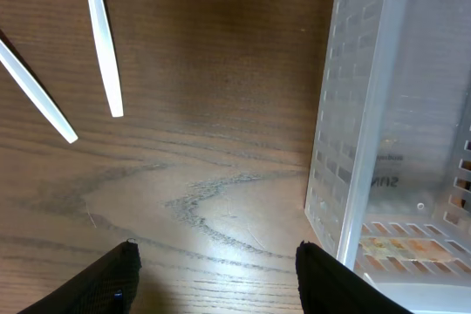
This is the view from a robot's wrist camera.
- If I nudge the white handle located at (99, 20) away from the spoon located at (0, 47), which way does it travel in the photo, left or right?
- right
- Which way should the camera pan to bring the white container located at (399, 196) to the middle of the frame: right or left?
- right
- A crop window starts centred on the image; to move it farther from the white handle located at (99, 20), should it slide left or right?
- right
